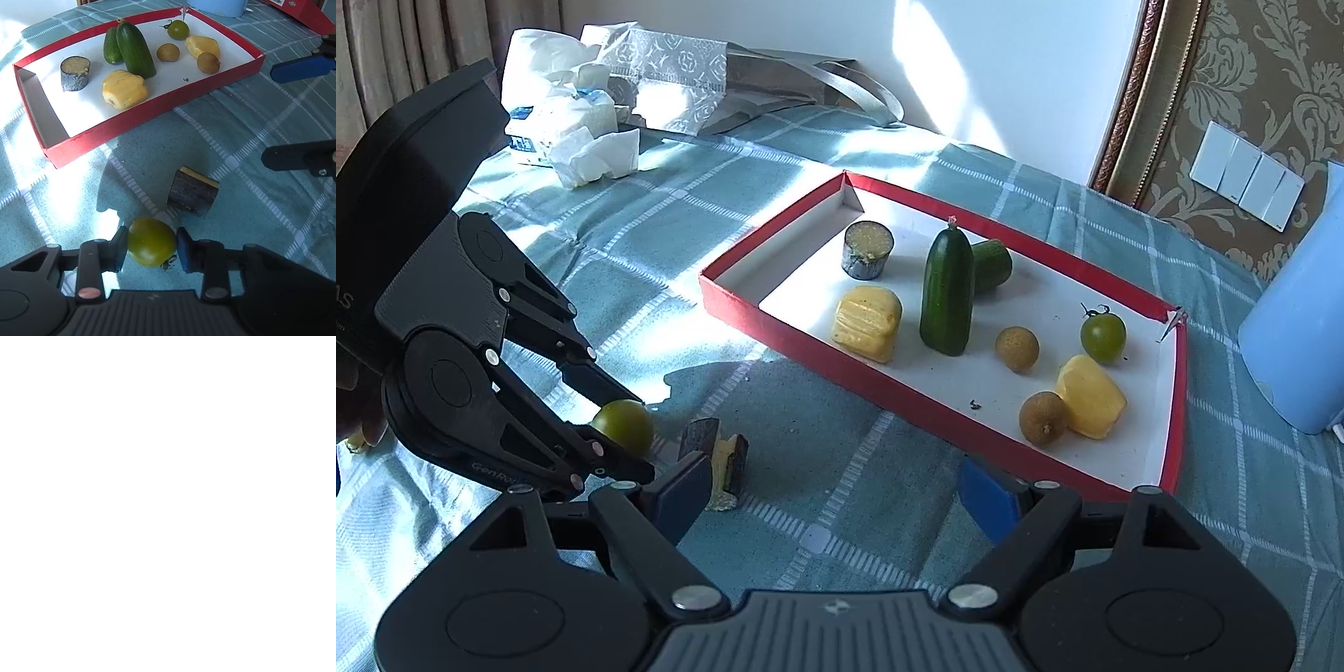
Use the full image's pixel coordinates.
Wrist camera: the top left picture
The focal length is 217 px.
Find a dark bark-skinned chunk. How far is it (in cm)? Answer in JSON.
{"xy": [192, 195], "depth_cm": 15.7}
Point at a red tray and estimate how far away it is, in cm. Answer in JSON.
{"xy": [144, 111], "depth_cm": 20.1}
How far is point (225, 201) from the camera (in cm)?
18.9
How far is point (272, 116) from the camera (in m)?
0.241
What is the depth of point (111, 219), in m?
0.177
